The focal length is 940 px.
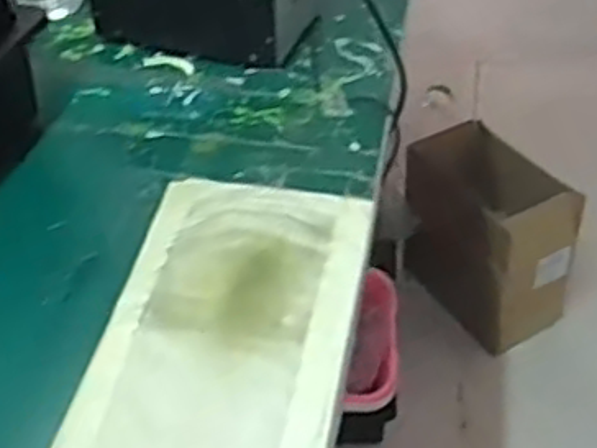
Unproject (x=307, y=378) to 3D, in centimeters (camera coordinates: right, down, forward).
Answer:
(0.6, 9.1, 57.0)

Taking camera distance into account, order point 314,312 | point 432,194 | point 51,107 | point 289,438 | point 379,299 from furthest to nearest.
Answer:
point 432,194 > point 379,299 > point 51,107 > point 314,312 > point 289,438

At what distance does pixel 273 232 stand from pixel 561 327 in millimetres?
921

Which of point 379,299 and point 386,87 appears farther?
point 379,299

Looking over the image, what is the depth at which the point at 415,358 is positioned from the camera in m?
1.562

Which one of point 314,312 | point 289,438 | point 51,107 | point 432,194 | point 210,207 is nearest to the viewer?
point 289,438

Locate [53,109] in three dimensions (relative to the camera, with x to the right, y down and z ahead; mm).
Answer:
(-206, -98, 795)

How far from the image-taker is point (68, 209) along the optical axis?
70.4cm

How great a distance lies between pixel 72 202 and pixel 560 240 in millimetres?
959

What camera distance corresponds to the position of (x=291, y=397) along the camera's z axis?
0.561 meters

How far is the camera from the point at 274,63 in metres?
0.835

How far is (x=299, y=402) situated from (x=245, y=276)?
112 millimetres

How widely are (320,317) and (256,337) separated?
0.142ft

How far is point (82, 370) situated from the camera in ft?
1.937

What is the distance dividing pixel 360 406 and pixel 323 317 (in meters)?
0.757

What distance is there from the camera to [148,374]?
0.578 m

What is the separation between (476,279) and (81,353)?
1011 mm

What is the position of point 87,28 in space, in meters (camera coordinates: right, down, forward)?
(-0.201, -0.188, 0.895)

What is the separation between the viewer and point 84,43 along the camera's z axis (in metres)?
0.879

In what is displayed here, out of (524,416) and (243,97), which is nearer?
(243,97)

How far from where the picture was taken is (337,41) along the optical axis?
0.877 m

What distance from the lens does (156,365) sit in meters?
0.582

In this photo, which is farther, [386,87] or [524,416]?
[524,416]
